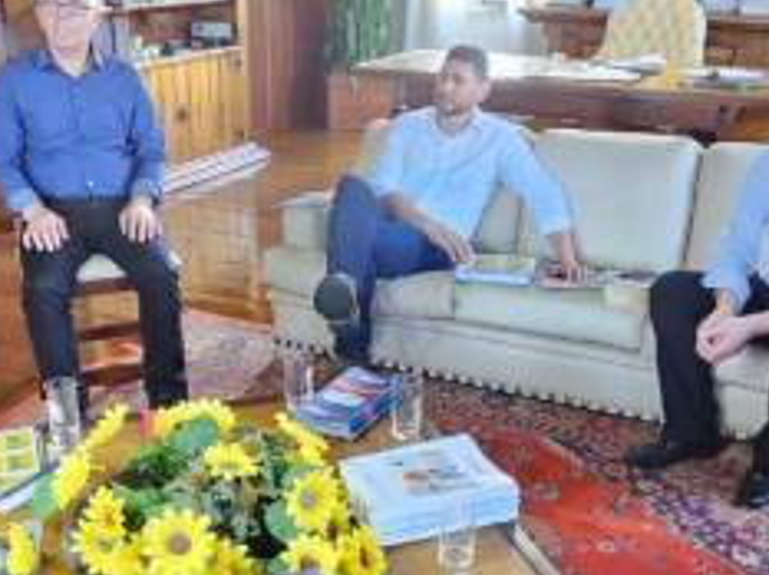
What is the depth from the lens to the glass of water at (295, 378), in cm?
211.4
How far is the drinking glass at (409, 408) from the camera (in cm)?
201.8
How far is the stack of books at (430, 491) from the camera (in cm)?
170.5
